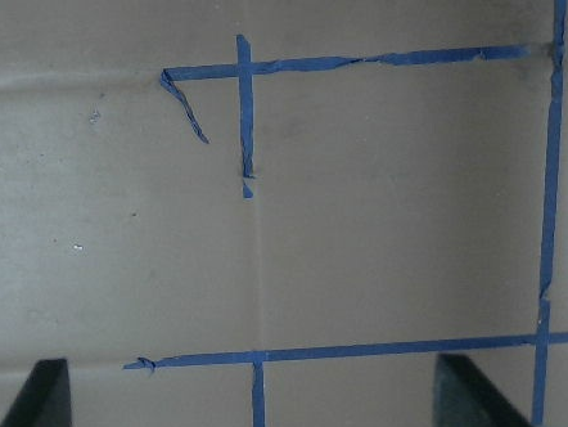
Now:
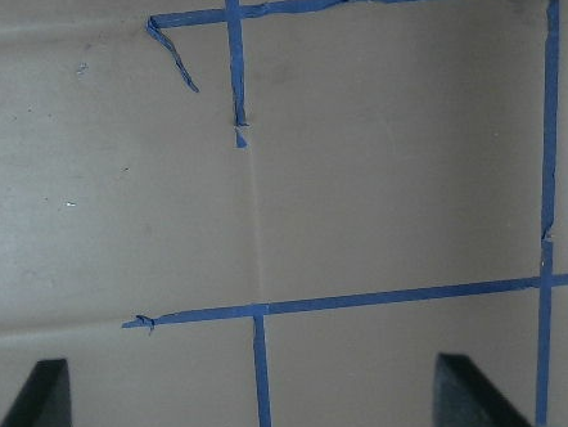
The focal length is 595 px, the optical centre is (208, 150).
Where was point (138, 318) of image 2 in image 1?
[139, 360]
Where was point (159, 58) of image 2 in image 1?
[171, 109]
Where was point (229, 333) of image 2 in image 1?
[228, 379]
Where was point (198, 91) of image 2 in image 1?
[208, 143]
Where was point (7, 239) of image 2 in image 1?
[13, 279]
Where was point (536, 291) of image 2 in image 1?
[533, 348]
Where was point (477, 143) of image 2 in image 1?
[479, 203]
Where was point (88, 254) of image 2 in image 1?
[92, 296]
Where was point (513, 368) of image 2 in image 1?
hidden
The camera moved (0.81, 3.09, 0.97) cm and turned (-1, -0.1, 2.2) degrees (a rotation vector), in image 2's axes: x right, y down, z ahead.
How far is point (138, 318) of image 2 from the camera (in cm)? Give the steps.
In image 1: (139, 360)
Lens distortion: small
Corrected for the turn = (139, 360) rotated by (1, 0.1, -2.2) degrees = (148, 351)
Disparity in y = 351 - 318 = 33 px
Pixels from centre = 351 - 150 = 201 px
Depth = (focal length * move down - pixels from centre * move ahead) / disparity = (595 * 3.09 - 201 * 0.97) / 33 = (1838.55 - 194.97) / 33 = 1643.58 / 33 = 49.8 cm
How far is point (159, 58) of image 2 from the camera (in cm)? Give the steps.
In image 1: (171, 109)
Lens distortion: small
Corrected for the turn = (171, 109) rotated by (1, 0.1, -2.2) degrees = (170, 100)
Disparity in y = 100 - 58 = 42 px
Pixels from centre = 100 - 150 = -50 px
Depth = (focal length * move down - pixels from centre * move ahead) / disparity = (595 * 3.09 - (-50) * 0.97) / 42 = (1838.55 - (-48.5)) / 42 = 1887.05 / 42 = 44.9 cm
